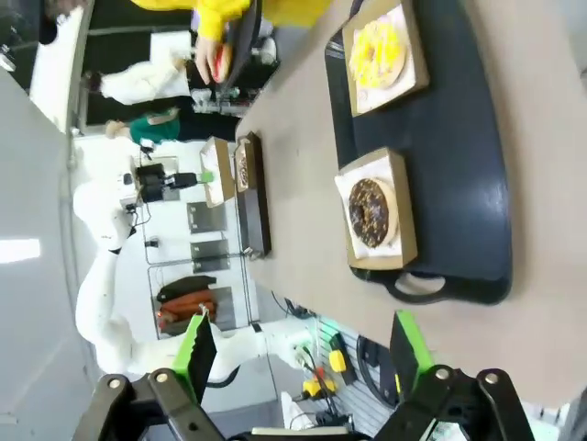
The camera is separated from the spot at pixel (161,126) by 2664 mm.
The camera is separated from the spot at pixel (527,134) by 242 mm.
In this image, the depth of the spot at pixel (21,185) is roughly 2326 mm.
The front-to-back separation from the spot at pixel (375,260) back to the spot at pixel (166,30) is 3323 mm.
